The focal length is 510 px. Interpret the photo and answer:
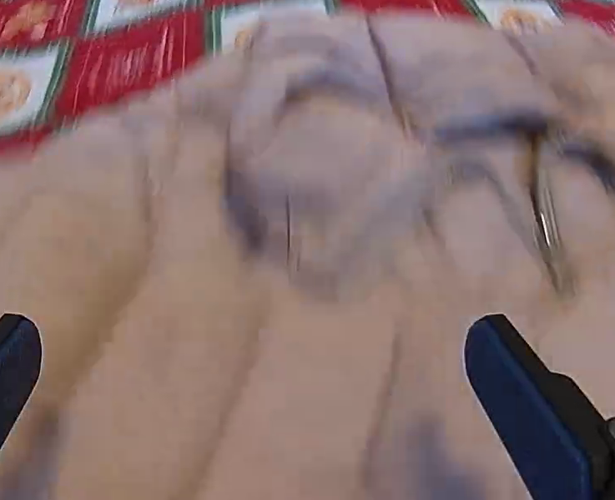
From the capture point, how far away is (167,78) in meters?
0.286

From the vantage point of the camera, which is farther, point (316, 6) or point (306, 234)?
point (316, 6)

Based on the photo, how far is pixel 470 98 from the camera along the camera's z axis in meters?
0.249

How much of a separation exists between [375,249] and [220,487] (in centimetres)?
10.5

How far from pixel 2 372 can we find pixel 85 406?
49 mm

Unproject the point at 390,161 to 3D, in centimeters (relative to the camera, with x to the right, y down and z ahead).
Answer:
(3.3, -3.5, 20.2)

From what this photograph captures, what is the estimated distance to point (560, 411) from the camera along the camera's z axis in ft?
0.256

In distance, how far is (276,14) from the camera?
0.323 meters

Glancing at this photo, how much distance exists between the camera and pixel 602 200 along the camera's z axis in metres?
0.224

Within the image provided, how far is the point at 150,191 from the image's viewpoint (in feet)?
0.620

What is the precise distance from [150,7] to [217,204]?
0.230 metres

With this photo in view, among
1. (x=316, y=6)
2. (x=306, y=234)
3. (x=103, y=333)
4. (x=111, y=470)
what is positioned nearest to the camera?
(x=111, y=470)

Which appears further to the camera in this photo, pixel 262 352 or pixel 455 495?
pixel 262 352

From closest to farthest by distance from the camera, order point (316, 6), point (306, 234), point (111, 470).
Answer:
point (111, 470) < point (306, 234) < point (316, 6)

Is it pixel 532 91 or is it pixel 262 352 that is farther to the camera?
pixel 532 91

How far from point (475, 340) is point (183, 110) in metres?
0.176

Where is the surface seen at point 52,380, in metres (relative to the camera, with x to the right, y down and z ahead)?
(-0.072, 0.040, 0.133)

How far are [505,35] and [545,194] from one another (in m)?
0.103

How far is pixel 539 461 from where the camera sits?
0.079m

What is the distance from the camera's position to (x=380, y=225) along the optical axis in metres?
0.203

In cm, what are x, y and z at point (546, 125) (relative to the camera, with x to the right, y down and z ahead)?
(12.6, -6.0, 24.2)

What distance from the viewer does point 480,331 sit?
106 mm
